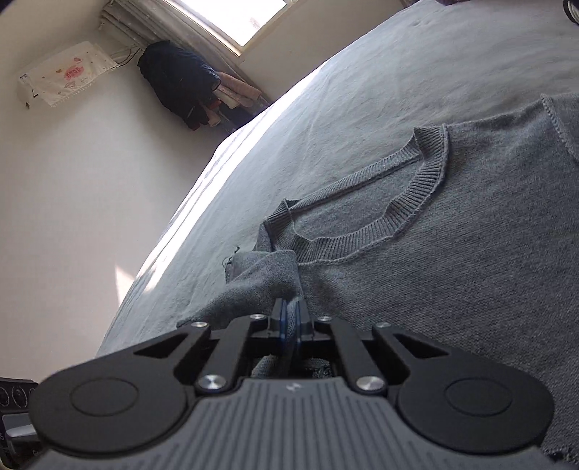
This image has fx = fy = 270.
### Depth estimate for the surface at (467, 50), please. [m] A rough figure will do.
0.26 m.

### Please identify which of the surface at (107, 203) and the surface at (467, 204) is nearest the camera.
The surface at (467, 204).

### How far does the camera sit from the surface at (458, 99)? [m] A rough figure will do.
0.22 m.

